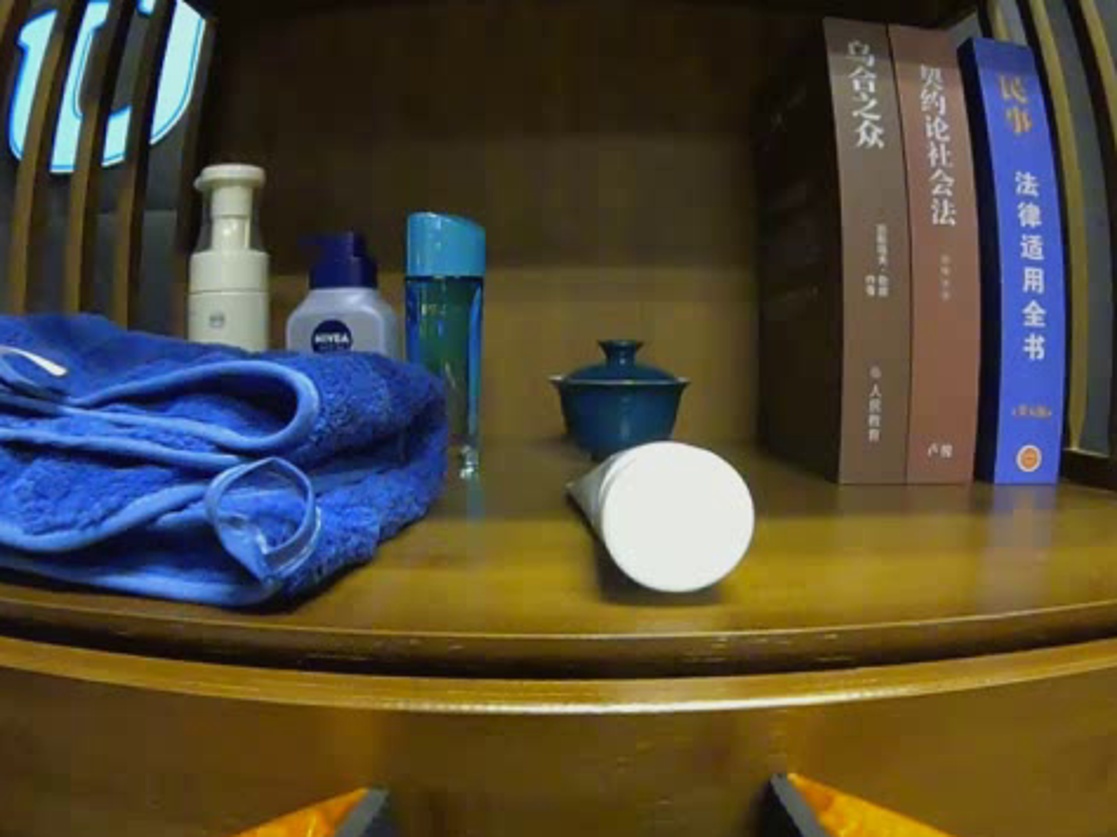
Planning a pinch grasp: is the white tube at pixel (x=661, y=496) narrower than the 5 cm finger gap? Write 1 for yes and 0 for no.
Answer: 1
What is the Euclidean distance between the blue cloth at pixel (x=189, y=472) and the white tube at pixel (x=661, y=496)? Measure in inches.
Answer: ~4.6 in.
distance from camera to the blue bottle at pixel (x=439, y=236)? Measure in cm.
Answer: ~34.5 cm.
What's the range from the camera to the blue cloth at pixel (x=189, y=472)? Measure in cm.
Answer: ~17.6 cm.
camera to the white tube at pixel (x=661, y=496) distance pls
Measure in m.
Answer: ~0.181 m.
